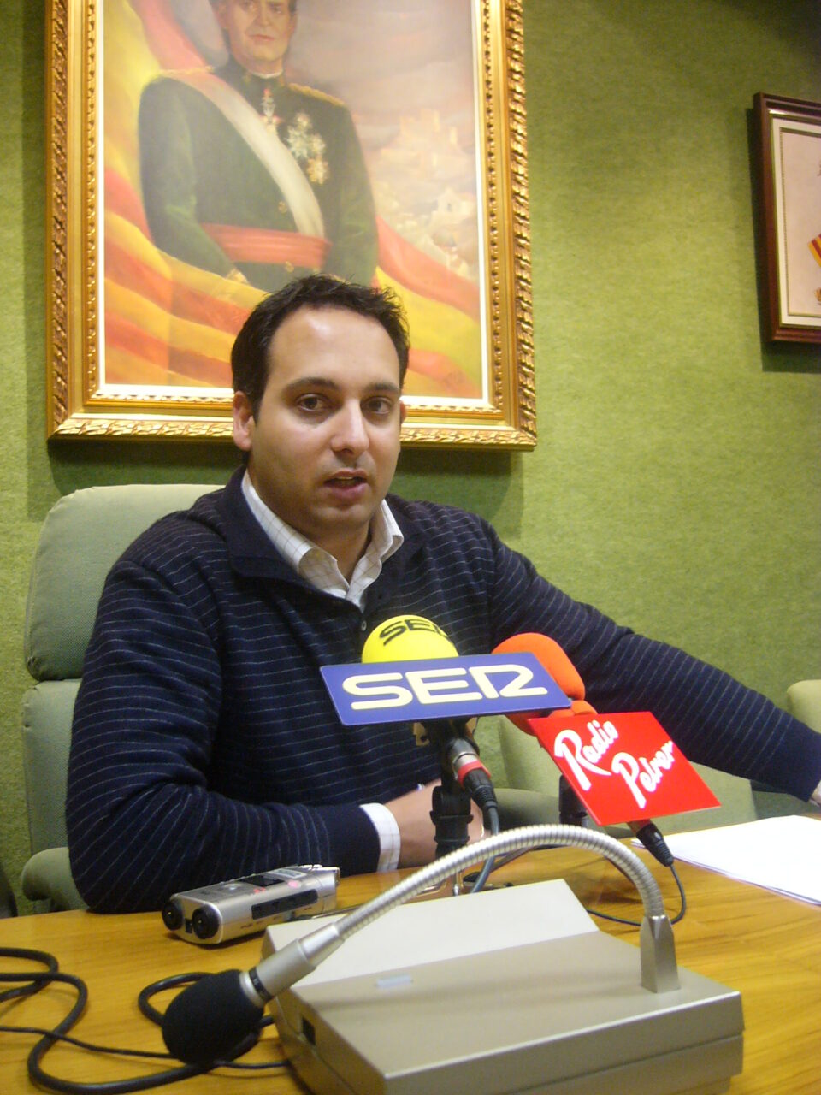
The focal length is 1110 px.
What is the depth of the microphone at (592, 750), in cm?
106.0
